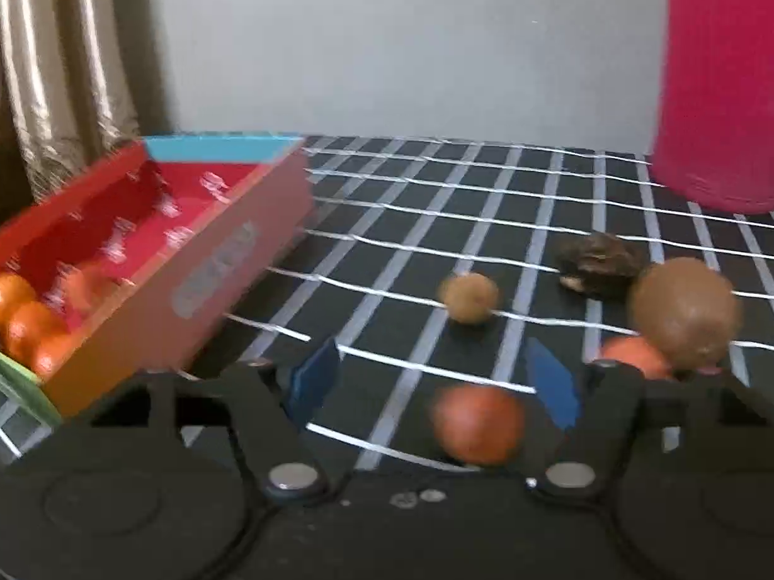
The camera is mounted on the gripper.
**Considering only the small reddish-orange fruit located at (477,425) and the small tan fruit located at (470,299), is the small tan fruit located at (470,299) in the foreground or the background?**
the background

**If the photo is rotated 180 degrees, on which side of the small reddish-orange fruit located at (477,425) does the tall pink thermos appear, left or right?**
left

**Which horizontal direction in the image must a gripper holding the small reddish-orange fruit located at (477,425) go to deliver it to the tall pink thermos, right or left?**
right

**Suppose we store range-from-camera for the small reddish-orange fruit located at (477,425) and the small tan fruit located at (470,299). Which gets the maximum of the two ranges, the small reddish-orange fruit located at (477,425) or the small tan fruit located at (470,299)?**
the small tan fruit

